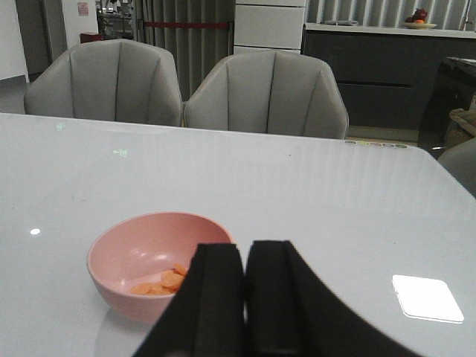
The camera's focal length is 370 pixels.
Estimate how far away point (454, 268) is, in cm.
43.6
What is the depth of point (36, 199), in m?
0.543
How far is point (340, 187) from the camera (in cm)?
62.7
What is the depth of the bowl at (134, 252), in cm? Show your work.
Physical span ≈ 12.6 cm
Opposite edges: (105, 301), (189, 214)
Span in pixels = √((189 − 105)² + (301 − 214)²) = 121 px
Depth = focal length × physical span ÷ span in pixels = 370 × 12.6 ÷ 121 = 38.5 cm
